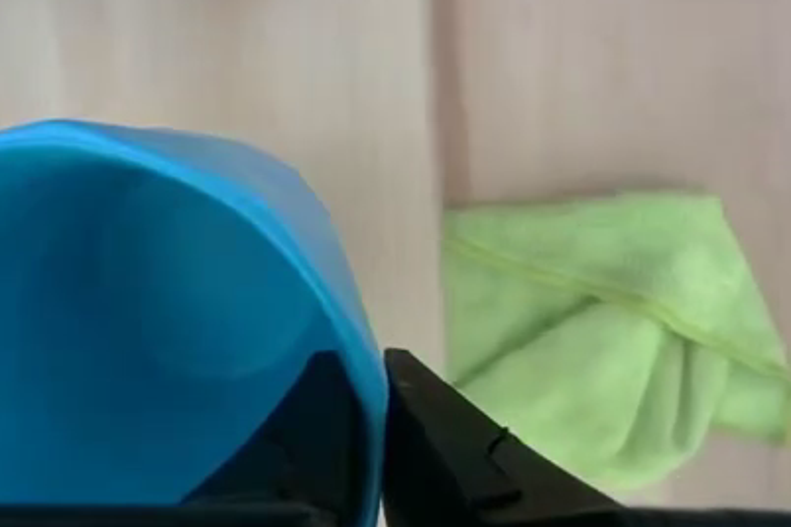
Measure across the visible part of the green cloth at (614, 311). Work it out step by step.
True size ≈ 15.2 cm
Edges: (605, 198), (630, 488)
Size in pixels = √((630 − 605)² + (488 − 198)²) = 291 px
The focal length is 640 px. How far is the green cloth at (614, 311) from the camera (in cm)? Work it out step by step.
Distance = focal length × true size / size in pixels = 640 × 15.2 / 291 = 33.4 cm
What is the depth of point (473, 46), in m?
0.328
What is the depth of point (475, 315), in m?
0.346
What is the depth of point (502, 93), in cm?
32.8
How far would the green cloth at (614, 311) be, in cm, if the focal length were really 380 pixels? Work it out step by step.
Distance = focal length × true size / size in pixels = 380 × 15.2 / 291 = 19.8 cm
